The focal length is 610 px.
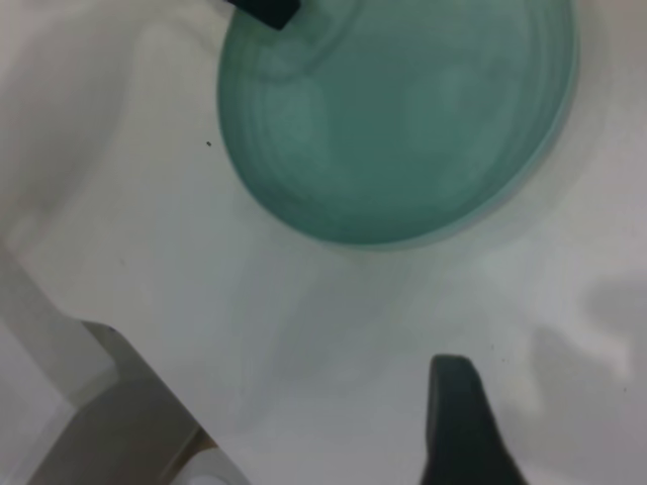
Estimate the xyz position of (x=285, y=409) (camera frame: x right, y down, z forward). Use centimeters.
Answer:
(-1.8, 9.2, 34.9)

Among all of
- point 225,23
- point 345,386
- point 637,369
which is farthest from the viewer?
point 225,23

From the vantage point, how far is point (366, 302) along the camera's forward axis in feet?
1.113

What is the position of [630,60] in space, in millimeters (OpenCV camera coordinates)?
(151, -91, 301)

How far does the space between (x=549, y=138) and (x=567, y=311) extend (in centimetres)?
8.6

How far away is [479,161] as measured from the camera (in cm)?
31.7

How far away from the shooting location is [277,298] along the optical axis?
0.361 m

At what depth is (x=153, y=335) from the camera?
15.48 inches

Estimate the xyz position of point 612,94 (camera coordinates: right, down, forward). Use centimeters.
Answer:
(14.3, -7.5, 30.2)

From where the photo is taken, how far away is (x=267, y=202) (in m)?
0.346

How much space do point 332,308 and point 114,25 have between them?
0.869ft

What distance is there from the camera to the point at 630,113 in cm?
29.8

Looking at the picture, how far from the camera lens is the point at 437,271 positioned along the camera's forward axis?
326mm

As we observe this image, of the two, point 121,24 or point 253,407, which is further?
point 121,24

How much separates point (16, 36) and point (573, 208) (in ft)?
1.407

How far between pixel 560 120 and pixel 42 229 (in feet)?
1.146

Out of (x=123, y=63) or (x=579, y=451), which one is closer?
(x=579, y=451)

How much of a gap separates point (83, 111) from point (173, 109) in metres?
0.079

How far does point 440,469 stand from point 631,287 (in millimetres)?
241

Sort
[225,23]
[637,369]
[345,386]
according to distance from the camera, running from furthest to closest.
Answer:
[225,23], [345,386], [637,369]

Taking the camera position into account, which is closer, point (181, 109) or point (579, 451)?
point (579, 451)

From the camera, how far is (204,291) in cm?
38.2

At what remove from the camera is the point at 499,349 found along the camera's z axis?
1.011 ft
